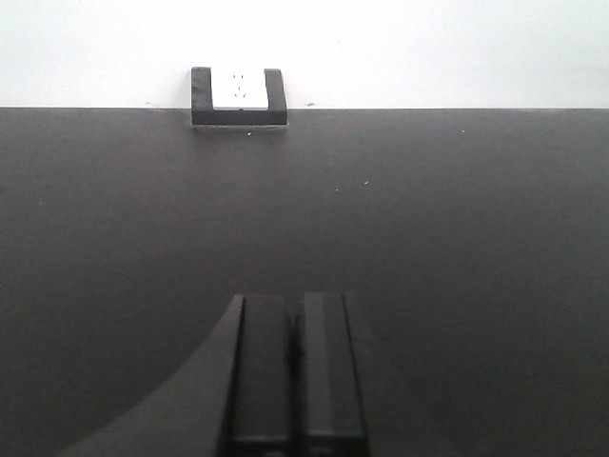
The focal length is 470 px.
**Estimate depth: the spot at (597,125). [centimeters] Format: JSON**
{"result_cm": 84.4}

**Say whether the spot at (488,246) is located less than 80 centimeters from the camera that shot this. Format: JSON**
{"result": true}

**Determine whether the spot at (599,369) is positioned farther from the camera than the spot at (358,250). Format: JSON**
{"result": false}

